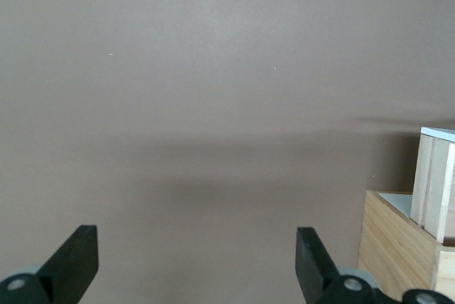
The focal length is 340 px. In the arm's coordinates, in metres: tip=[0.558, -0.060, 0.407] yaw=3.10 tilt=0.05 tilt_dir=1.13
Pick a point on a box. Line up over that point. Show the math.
Box: at (453, 202)
Going straight down, the gripper lands at: (218, 110)
Gap right in the image ≈ 0.318 m
Gap up in the image ≈ -0.109 m
Image right, in the arm's axes = (cos(yaw), sin(yaw)) = (cos(3.10), sin(3.10)) = (-0.999, 0.042)
Image up, in the arm's axes = (-sin(yaw), cos(yaw)) = (-0.042, -0.999)
Move = gap right × image right + gap up × image up = 0.318 × (-0.999, 0.042) + (-0.109) × (-0.042, -0.999) = (-0.313, 0.122) m
Target = tip + move = (0.558, -0.060) + (-0.313, 0.122) = (0.245, 0.062) m
Length of the move = √((-0.313)² + 0.122²) = 0.336 m
Already lined up (within 0.02 m)? 0.336 ≥ 0.02, so no
